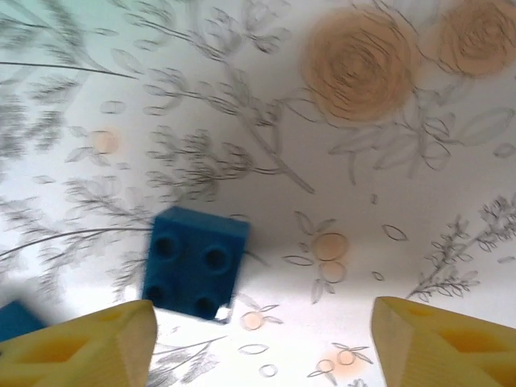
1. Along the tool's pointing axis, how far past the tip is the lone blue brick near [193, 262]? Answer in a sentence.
For the fingertips to be even with the lone blue brick near [193, 262], the arm must advance 0.013 meters.
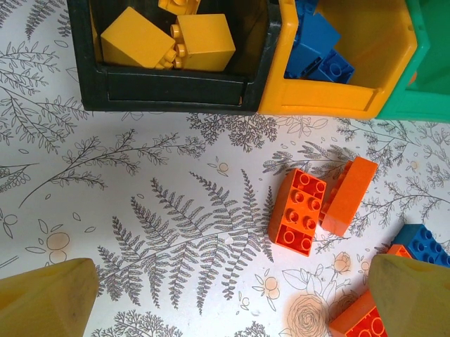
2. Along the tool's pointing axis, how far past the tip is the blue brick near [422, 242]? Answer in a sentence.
For the fingertips to be even with the blue brick near [422, 242], the arm must advance 0.128 meters.
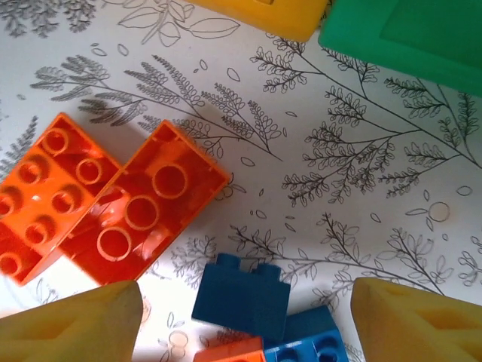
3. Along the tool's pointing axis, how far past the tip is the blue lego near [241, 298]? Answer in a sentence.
For the fingertips to be even with the blue lego near [241, 298], the arm must advance 0.005 meters.
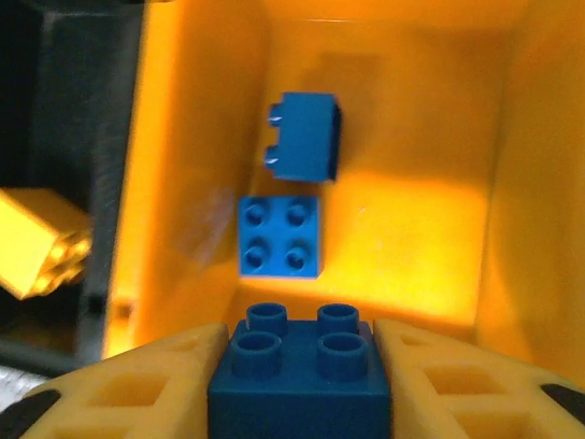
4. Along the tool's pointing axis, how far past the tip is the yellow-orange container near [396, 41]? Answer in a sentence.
For the fingertips to be even with the yellow-orange container near [396, 41], the arm must advance 0.112 meters.
